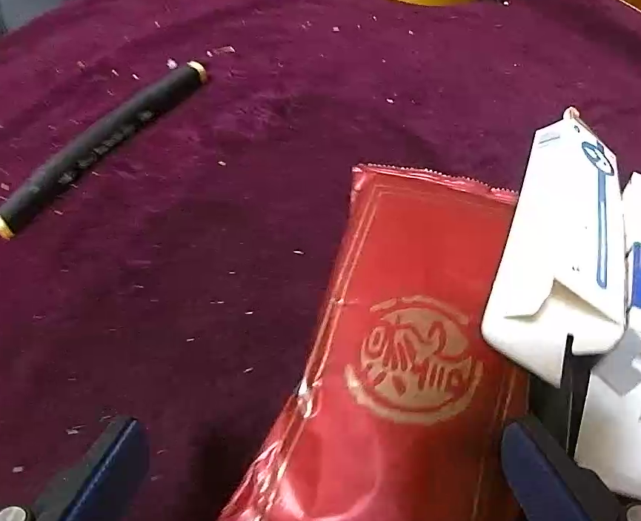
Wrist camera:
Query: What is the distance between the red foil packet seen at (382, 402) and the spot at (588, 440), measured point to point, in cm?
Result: 7.0 cm
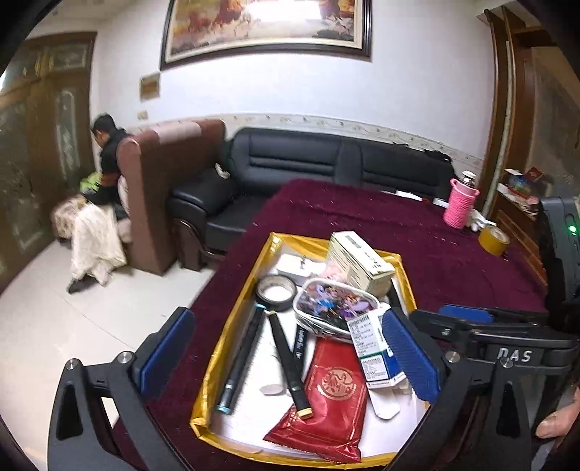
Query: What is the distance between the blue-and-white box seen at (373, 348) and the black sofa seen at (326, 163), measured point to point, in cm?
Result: 145.4 cm
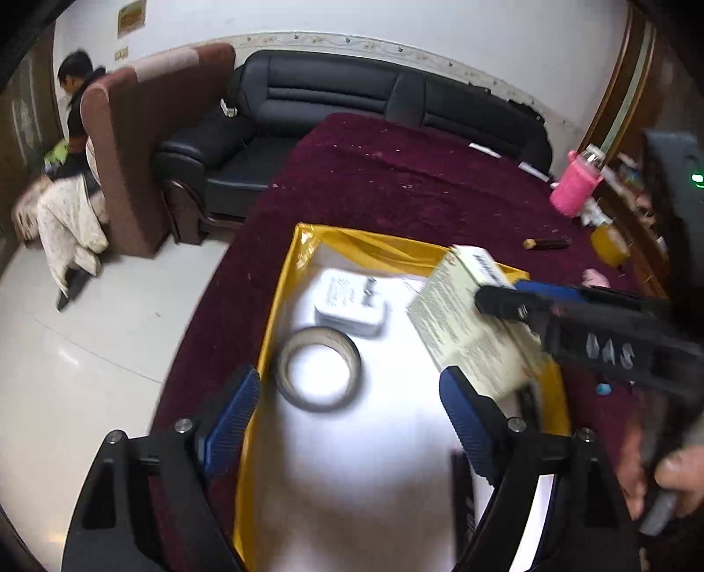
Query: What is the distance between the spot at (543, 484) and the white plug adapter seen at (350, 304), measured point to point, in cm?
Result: 22.5 cm
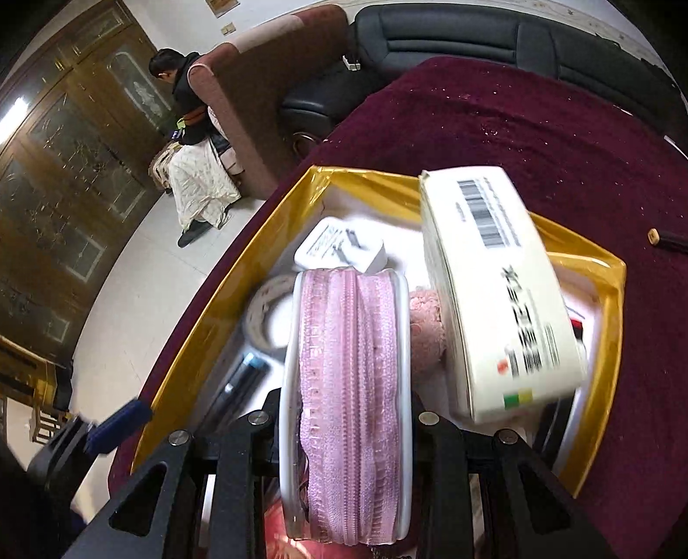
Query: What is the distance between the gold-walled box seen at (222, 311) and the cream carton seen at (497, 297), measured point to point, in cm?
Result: 15.4 cm
